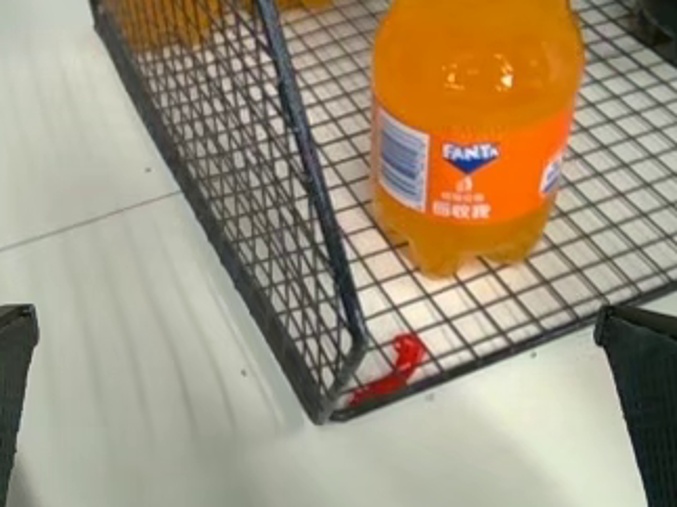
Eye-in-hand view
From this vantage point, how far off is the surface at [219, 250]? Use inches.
12.0 in or so.
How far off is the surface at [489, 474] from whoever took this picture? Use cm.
Its depth is about 24.8 cm.
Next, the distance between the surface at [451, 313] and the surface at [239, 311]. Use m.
roughly 0.073 m
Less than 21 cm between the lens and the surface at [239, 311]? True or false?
False.
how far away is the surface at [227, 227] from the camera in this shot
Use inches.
Its depth is about 12.0 in.
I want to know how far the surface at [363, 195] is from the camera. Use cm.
The surface at [363, 195] sits about 33.1 cm away.
